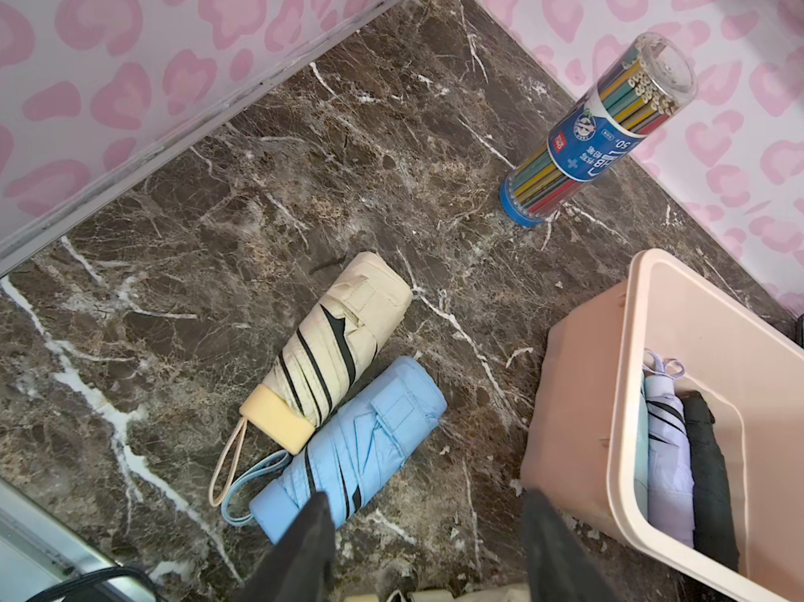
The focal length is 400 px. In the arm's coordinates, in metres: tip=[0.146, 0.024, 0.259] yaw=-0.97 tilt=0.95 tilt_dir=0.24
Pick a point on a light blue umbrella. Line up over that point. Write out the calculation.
Light blue umbrella: at (358, 447)
Spot straight below the gripper: (284, 477)
Offset right in the image ≈ 0.048 m
Offset up in the image ≈ 0.019 m
Image right, in the arm's axes = (cos(yaw), sin(yaw)) = (cos(-0.97), sin(-0.97)) = (0.565, -0.825)
Image up, in the arm's axes = (-sin(yaw), cos(yaw)) = (0.825, 0.565)
Move = offset right · image right + offset up · image up = 0.048 · (0.565, -0.825) + 0.019 · (0.825, 0.565) = (0.043, -0.029) m
Goal = tip + move = (0.146, 0.024) + (0.043, -0.029) = (0.189, -0.005) m
Length of the move = √(0.043² + (-0.029)²) = 0.052 m
Lined up already (within 0.02 m)? 0.052 ≥ 0.02, so no
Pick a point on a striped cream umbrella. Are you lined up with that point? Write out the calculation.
Striped cream umbrella: at (340, 336)
Spot straight below the gripper: (284, 477)
Offset right in the image ≈ 0.028 m
Offset up in the image ≈ 0.095 m
Image right, in the arm's axes = (cos(yaw), sin(yaw)) = (cos(-0.97), sin(-0.97)) = (0.565, -0.825)
Image up, in the arm's axes = (-sin(yaw), cos(yaw)) = (0.825, 0.565)
Move = offset right · image right + offset up · image up = 0.028 · (0.565, -0.825) + 0.095 · (0.825, 0.565) = (0.094, 0.031) m
Goal = tip + move = (0.146, 0.024) + (0.094, 0.031) = (0.240, 0.055) m
Length of the move = √(0.094² + 0.031²) = 0.099 m
Lined up (within 0.02 m)? 0.099 ≥ 0.02, so no
